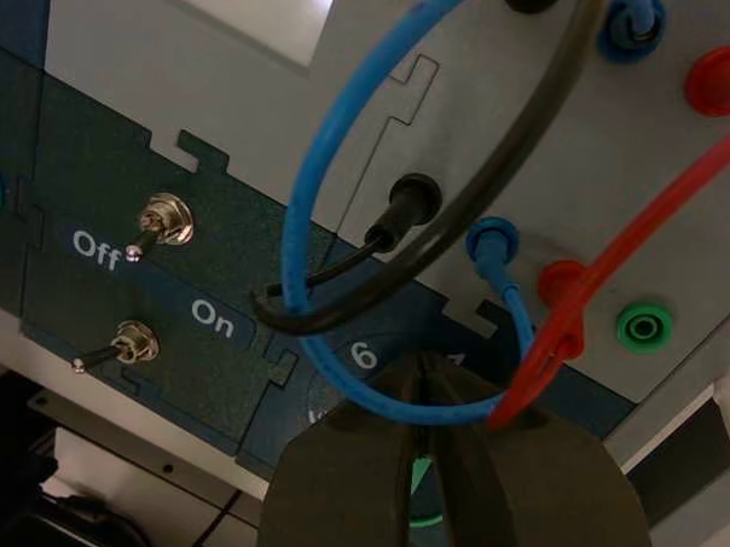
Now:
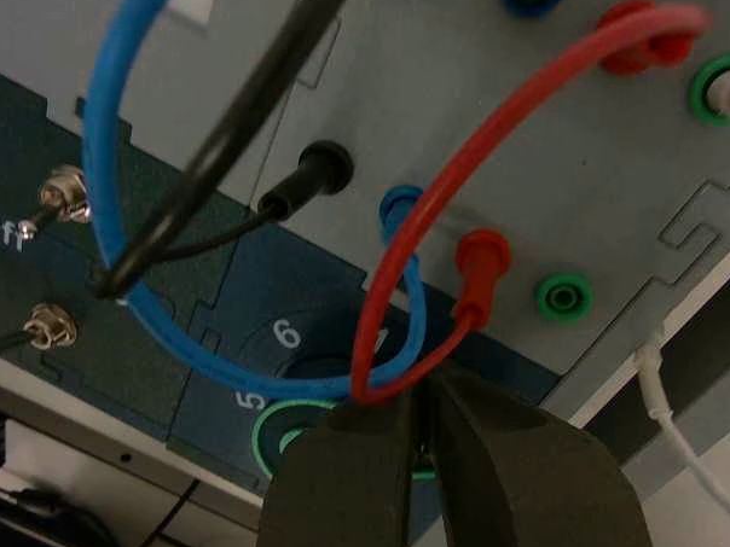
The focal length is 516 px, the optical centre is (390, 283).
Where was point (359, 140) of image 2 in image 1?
[449, 174]
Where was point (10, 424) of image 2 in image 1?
[60, 432]
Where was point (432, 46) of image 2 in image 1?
[526, 87]
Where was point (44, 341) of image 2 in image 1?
[129, 356]
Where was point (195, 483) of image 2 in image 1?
[236, 495]
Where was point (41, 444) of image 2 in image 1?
[88, 453]
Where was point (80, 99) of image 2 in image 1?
[184, 133]
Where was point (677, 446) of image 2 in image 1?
out of view
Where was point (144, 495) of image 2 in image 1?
[184, 506]
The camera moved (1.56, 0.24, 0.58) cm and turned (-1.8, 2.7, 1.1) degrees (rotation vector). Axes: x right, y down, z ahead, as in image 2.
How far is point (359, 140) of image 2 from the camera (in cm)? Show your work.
Same point in image 1: (449, 174)
Lens distortion: small
Without the rotation = (449, 174) rotated by (1.8, -2.7, -1.1) degrees = (423, 157)
Shift in x = 423 − 359 = 64 px
Pixels from centre = 423 − 390 = 33 px
Depth = (focal length × move right − pixels from centre × move ahead) ÷ shift = (516 × 1.56 − 33 × 0.58) ÷ 64 = (804.96 − 19.14) ÷ 64 = 785.82 ÷ 64 = 12.3 cm
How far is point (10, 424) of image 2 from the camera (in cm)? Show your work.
Same point in image 1: (60, 432)
Lens distortion: small
Without the rotation = (60, 432) rotated by (1.8, -2.7, -1.1) degrees = (31, 426)
Shift in x = 31 − 10 = 21 px
Pixels from centre = 31 − 390 = -359 px
Depth = (focal length × move right − pixels from centre × move ahead) ÷ shift = (516 × 1.56 − (-359) × 0.58) ÷ 21 = (804.96 − (-208.22)) ÷ 21 = 1013.18 ÷ 21 = 48.2 cm
